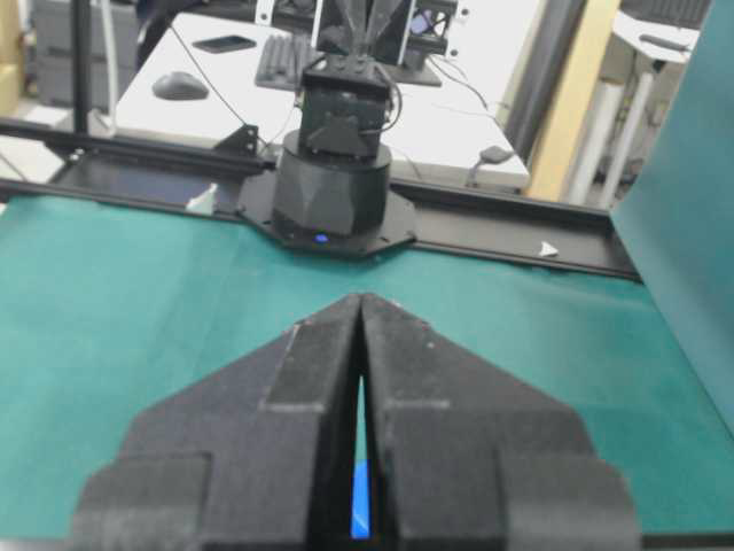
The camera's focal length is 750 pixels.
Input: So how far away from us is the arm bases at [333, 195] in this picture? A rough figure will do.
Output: 30 in.
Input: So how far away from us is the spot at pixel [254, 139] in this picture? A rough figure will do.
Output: 37 in.
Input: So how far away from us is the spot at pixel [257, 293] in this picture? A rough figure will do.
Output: 27 in.
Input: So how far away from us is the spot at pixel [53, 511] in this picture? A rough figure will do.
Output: 17 in.
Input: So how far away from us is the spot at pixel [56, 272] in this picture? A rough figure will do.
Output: 26 in.
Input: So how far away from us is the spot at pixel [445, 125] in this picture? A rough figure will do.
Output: 50 in.
